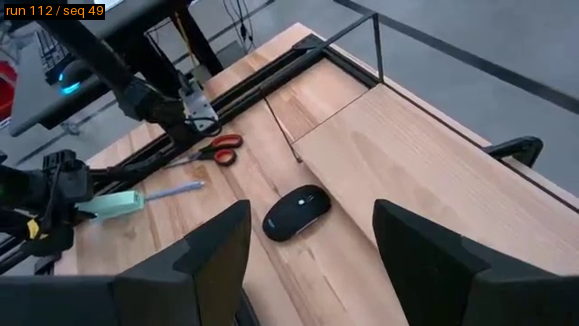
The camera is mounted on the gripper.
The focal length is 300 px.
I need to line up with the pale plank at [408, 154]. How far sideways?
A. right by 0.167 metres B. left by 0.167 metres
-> A
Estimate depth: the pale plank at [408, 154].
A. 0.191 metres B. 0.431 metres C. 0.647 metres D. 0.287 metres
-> B
